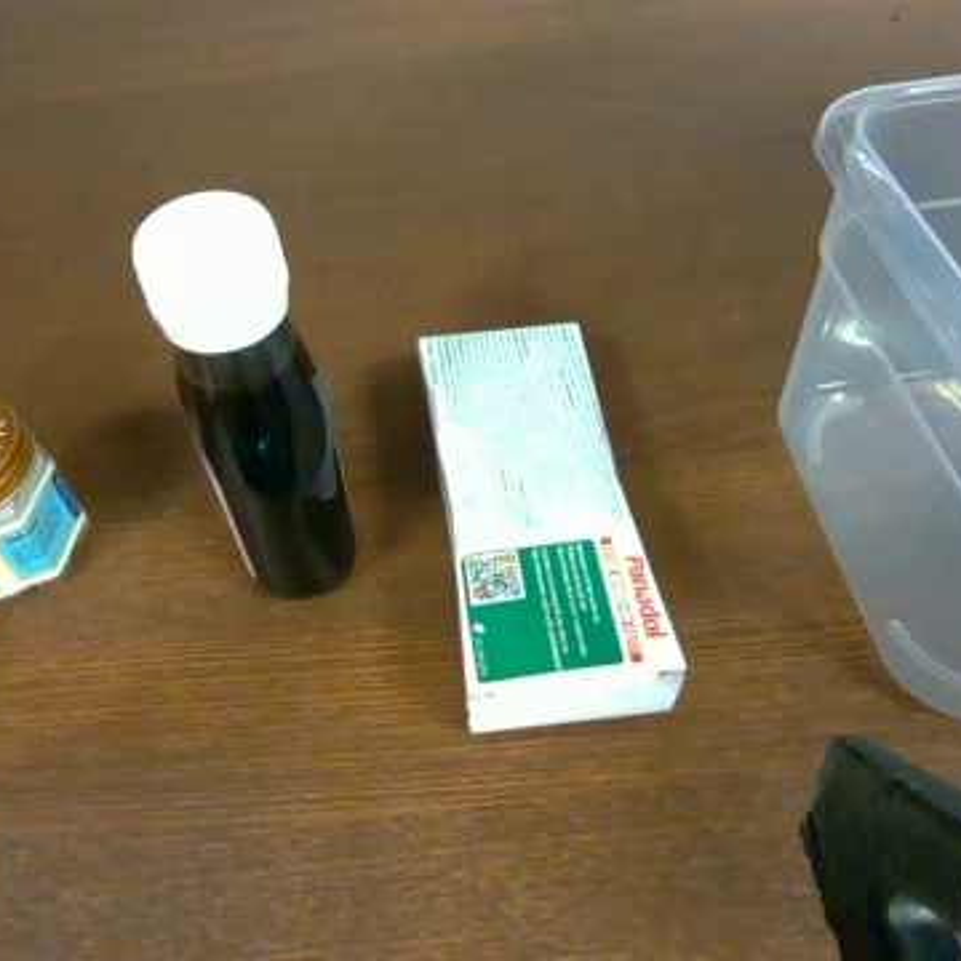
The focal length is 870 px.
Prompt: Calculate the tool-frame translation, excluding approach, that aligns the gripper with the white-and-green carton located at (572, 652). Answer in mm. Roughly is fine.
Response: Shift 40 millimetres right and 52 millimetres down.

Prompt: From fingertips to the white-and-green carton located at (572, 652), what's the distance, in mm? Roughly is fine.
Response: The fingertips are 114 millimetres from the white-and-green carton.

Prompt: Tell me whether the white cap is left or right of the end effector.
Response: It's left for the white cap.

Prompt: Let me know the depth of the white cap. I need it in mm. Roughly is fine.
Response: Estimated at 175 millimetres.

